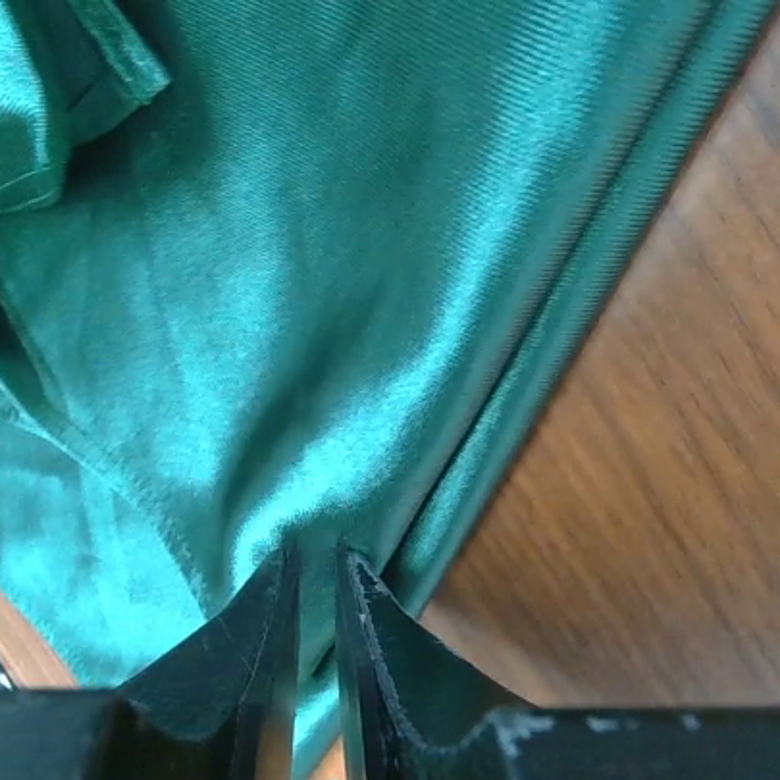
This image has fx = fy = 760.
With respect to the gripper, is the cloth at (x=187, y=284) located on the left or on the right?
left
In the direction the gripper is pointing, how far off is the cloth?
about 44 mm
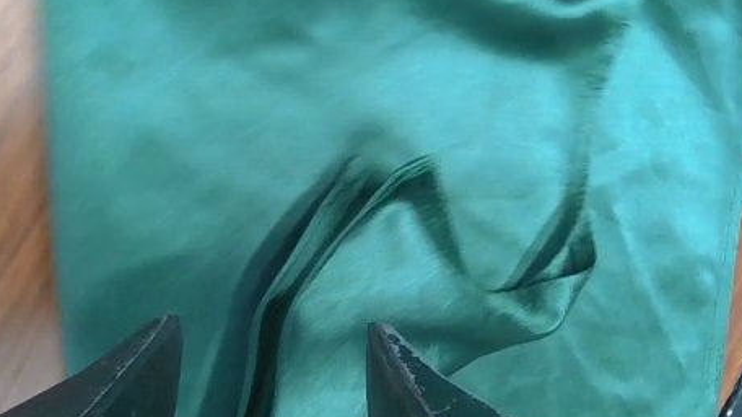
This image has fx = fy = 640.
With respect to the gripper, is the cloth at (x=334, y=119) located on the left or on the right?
right
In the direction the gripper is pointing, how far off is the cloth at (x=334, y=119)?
about 78 mm
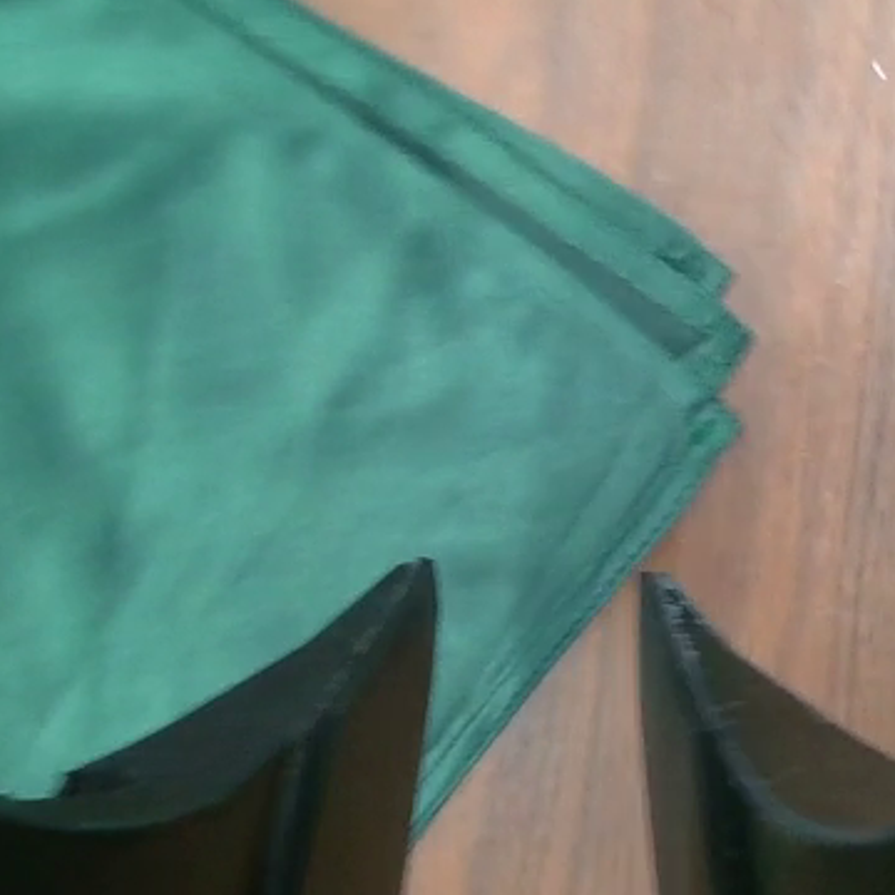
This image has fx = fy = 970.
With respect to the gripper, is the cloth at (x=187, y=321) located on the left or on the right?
left
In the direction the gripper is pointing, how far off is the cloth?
about 78 mm
